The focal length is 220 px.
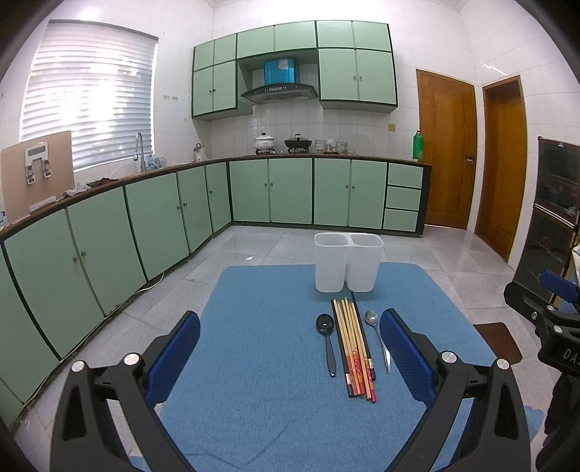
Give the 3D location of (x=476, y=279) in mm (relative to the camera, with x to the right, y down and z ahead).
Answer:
(1501, 263, 1306)

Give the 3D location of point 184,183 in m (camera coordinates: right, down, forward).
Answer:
(-0.843, -0.501, 1.576)

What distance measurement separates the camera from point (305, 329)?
0.40m

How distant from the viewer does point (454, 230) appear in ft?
7.62

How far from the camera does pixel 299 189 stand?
218.9 cm

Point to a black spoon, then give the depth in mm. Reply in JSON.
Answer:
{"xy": [327, 341], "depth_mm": 366}

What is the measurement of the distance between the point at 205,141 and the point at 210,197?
112.6 cm

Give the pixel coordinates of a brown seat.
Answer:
[498, 341]

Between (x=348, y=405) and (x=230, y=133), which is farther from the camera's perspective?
(x=230, y=133)

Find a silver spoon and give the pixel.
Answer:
(379, 338)

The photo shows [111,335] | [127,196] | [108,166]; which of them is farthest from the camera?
[108,166]

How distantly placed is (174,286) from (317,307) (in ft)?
4.21

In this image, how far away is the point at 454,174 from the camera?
6.961 feet

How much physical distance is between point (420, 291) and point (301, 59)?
262.7 centimetres

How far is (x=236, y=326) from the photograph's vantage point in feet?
1.33

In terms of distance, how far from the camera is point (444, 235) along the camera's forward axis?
2166mm

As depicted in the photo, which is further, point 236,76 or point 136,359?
point 236,76

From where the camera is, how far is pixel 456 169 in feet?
6.85

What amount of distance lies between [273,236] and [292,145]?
101.5 cm

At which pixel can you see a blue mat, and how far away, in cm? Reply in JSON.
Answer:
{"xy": [261, 381], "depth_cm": 29.4}

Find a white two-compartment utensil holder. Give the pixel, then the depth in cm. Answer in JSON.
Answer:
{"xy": [348, 262], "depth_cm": 47.5}

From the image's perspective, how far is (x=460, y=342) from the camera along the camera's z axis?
12.37 inches
